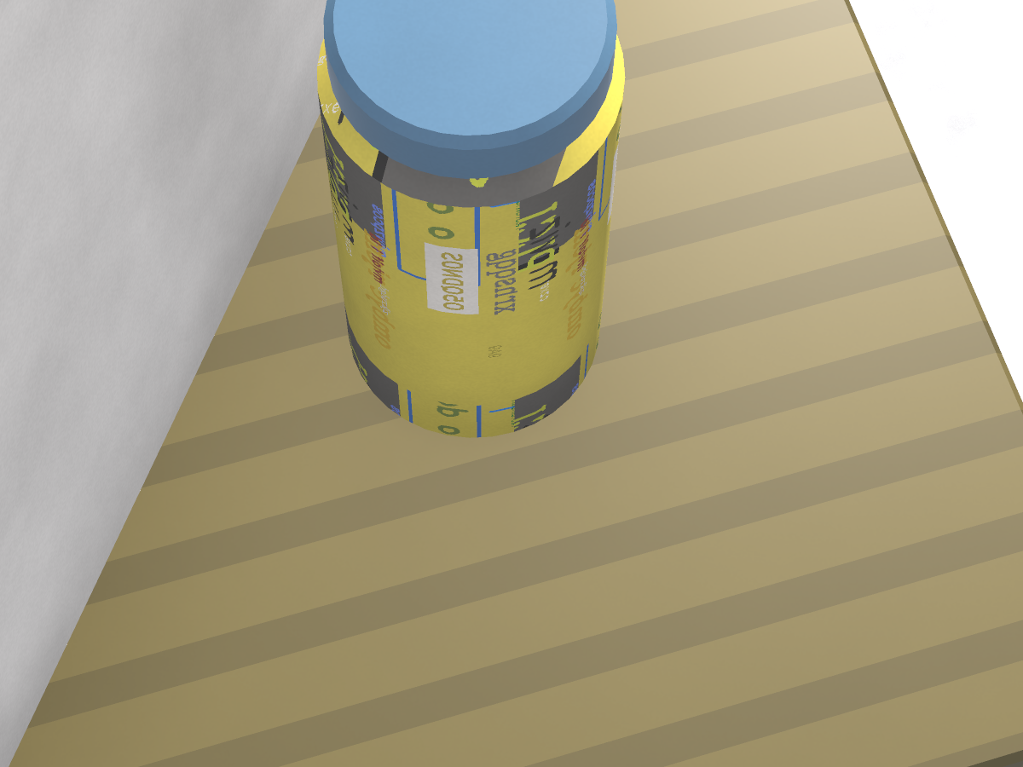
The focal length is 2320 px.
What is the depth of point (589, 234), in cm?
49.2
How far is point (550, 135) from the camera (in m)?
0.444
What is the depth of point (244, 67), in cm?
52.7
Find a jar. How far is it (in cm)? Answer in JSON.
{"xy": [471, 199], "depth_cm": 45.5}
